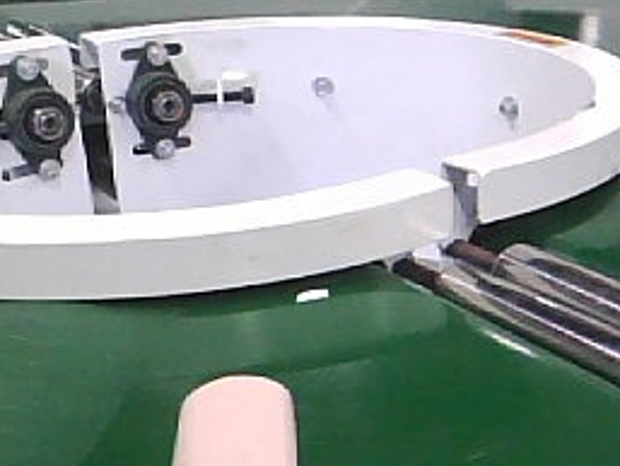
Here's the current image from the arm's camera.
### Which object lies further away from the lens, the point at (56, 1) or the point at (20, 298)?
The point at (56, 1), it's more distant.

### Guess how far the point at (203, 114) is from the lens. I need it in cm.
It's 114.5cm away.

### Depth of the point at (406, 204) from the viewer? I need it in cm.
Roughly 64.9cm.

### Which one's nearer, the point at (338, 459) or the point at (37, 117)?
It looks like the point at (338, 459) is nearer.

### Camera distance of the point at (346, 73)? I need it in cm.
Roughly 113.6cm from the viewpoint.

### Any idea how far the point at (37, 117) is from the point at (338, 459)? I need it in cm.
I'd say 65.7cm.

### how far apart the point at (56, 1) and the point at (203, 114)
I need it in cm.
About 51.0cm.

